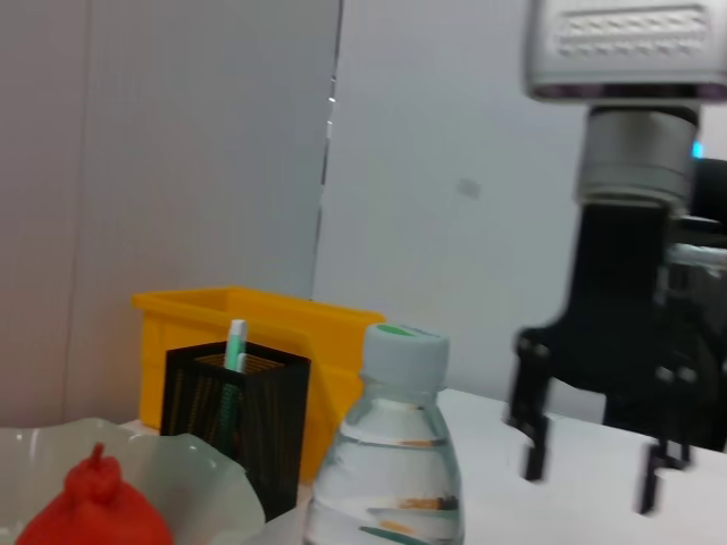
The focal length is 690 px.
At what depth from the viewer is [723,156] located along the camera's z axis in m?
2.177

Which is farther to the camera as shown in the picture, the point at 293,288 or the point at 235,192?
the point at 293,288

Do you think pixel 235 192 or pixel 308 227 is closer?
pixel 235 192

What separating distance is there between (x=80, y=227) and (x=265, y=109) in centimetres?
28.9

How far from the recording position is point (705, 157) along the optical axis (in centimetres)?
219.0

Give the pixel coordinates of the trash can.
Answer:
[251, 319]

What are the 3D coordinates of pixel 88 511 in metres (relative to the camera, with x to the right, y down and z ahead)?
(-0.129, 0.114, 0.337)

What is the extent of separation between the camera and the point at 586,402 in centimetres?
86.8

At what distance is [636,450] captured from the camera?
72.8 centimetres

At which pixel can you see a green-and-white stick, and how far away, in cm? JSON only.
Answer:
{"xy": [233, 346], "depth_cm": 50.3}

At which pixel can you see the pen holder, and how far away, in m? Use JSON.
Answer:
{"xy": [244, 421], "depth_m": 0.436}

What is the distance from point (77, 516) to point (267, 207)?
0.545m

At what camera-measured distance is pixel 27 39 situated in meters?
0.536

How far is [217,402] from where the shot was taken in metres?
0.444

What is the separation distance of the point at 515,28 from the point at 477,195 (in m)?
0.209

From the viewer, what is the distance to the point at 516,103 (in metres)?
0.870

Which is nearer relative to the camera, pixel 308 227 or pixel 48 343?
pixel 48 343

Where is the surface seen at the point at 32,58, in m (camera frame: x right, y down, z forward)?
(-0.251, -0.169, 0.542)

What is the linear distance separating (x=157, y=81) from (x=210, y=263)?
0.203m

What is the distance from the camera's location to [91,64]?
23.26 inches
